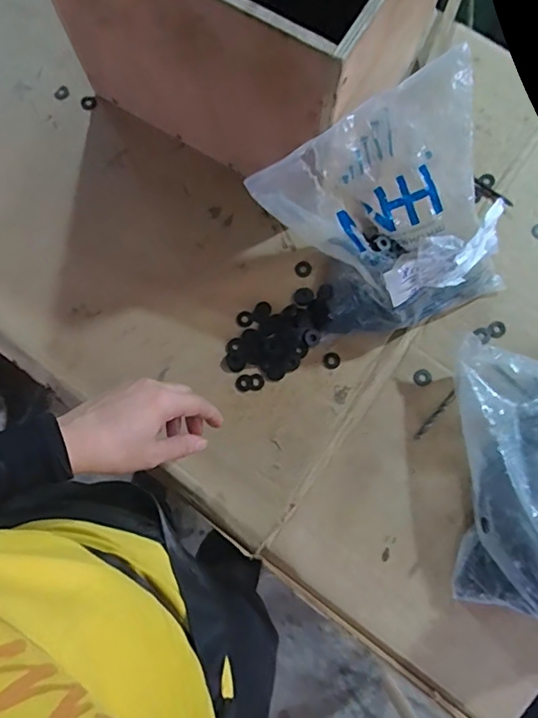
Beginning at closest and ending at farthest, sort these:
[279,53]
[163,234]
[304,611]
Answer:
1. [279,53]
2. [163,234]
3. [304,611]

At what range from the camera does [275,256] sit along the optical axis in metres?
0.604

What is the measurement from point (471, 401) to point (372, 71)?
33.2 cm

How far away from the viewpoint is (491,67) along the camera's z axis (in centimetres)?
65.9

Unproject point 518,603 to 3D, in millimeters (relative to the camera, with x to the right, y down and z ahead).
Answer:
(237, 232, 491)

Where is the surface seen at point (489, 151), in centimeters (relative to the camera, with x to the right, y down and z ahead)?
(26.9, -25.3, 63.1)

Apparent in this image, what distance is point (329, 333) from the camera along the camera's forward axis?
1.910 feet

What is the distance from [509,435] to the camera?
50.7cm

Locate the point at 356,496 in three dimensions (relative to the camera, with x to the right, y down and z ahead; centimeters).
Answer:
(9.1, 14.3, 53.6)

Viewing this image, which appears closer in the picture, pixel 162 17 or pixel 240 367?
pixel 162 17

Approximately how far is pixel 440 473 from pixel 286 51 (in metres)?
0.426

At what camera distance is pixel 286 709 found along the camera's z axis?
1214 mm

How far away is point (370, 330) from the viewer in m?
0.567

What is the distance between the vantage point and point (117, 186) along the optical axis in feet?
2.069

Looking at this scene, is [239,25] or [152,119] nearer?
[239,25]

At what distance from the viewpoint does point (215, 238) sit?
60.7cm

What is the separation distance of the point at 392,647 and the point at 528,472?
21.7 centimetres

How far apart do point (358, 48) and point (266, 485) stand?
0.403 m

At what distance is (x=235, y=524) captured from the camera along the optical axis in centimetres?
53.5

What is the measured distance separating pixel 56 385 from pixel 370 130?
415 mm

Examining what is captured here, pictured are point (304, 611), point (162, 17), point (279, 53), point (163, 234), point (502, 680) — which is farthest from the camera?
point (304, 611)

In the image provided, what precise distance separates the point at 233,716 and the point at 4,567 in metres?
0.213

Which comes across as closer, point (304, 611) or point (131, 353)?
point (131, 353)
